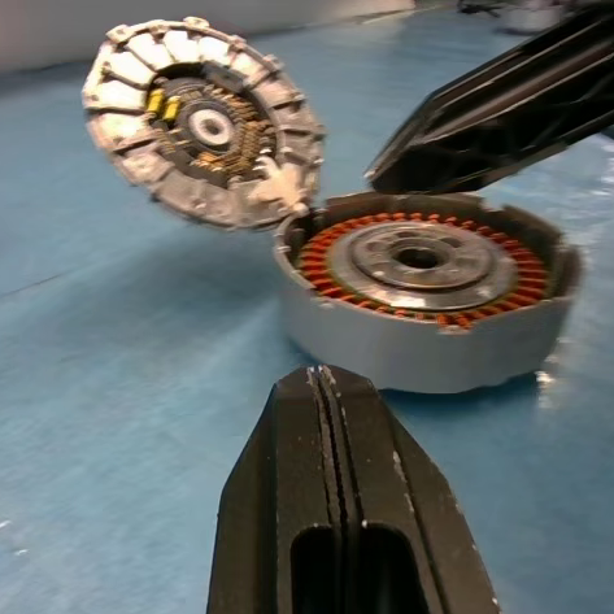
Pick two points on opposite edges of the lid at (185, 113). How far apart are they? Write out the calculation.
True size ≈ 8.9 cm
Endpoints: (92, 67), (318, 180)
Apparent size = √((318 - 92)² + (180 - 67)²) = 253 px
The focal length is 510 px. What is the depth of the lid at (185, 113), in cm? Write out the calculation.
Distance from the camera = focal length × true size / apparent size = 510 × 8.9 / 253 = 17.9 cm
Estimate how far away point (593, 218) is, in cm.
25.7
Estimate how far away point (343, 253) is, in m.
0.172
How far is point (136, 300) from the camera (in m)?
0.202
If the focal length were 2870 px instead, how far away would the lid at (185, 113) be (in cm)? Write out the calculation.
Distance from the camera = focal length × true size / apparent size = 2870 × 8.9 / 253 = 101.0 cm
